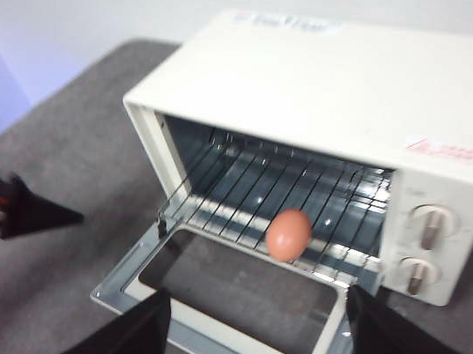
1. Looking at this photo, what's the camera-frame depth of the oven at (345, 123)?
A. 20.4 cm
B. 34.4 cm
B
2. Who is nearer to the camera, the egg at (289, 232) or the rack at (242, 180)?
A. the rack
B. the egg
B
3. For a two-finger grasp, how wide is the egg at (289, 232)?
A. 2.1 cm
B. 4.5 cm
B
